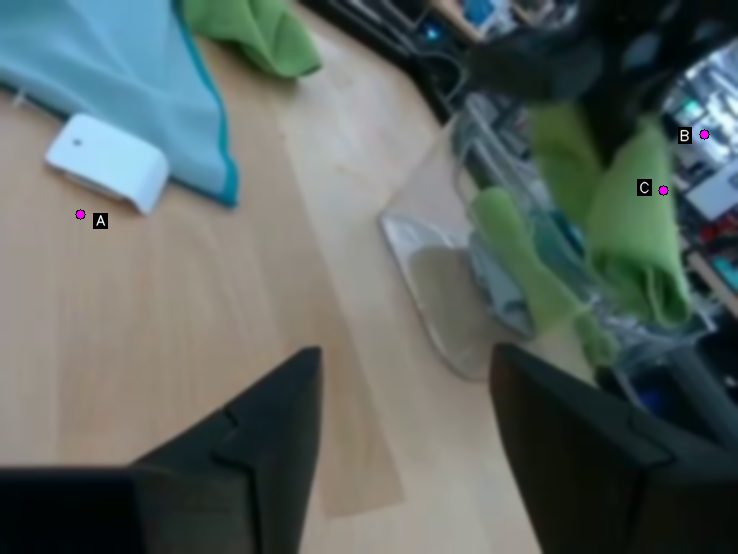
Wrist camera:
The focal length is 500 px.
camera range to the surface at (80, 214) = 20.0 centimeters
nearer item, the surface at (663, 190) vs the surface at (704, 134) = the surface at (663, 190)
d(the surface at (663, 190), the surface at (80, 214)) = 28.9 centimeters
